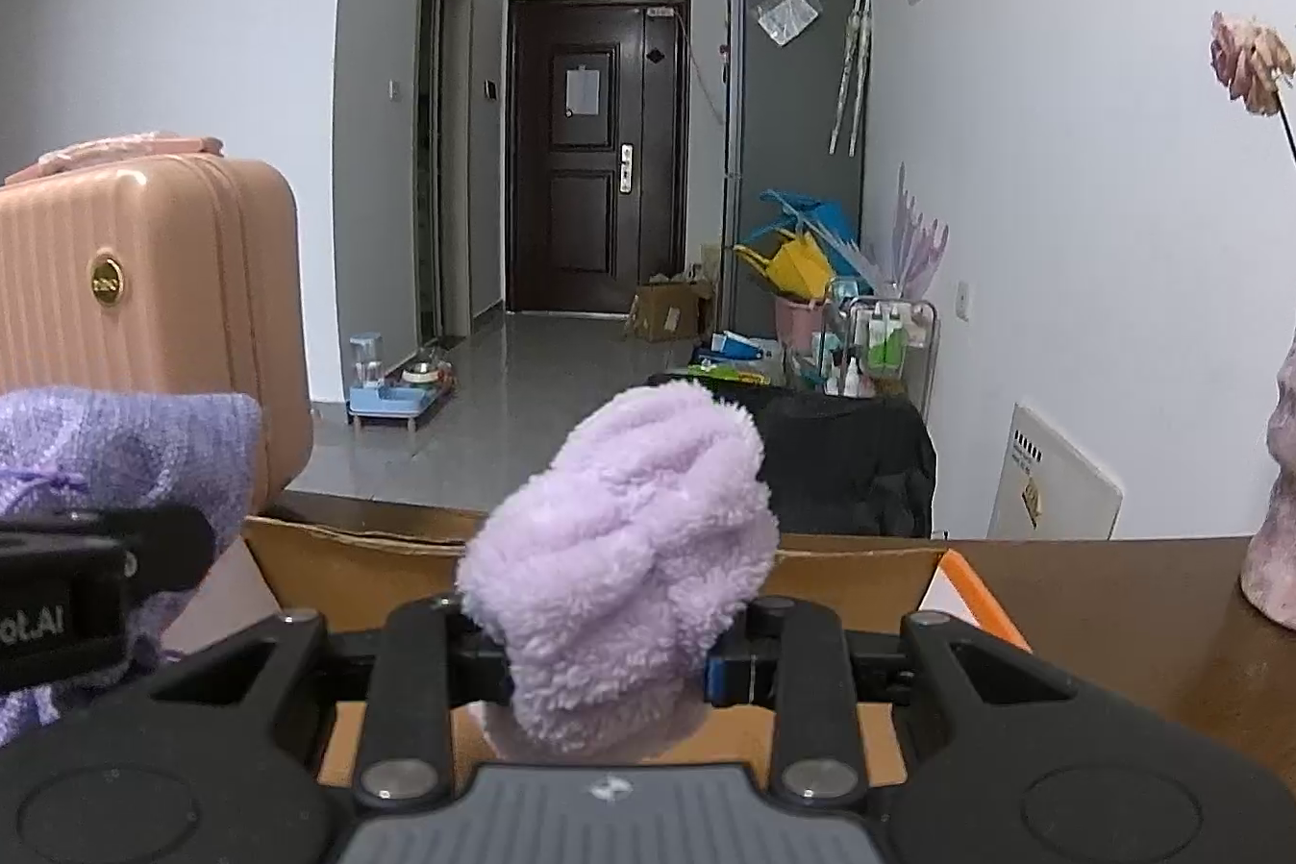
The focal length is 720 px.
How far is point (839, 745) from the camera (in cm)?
6.3
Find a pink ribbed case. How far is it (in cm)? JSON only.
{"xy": [155, 273], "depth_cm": 29.8}
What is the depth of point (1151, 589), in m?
0.35
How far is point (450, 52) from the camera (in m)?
3.54
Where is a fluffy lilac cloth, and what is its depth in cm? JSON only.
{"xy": [609, 577], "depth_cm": 9.5}
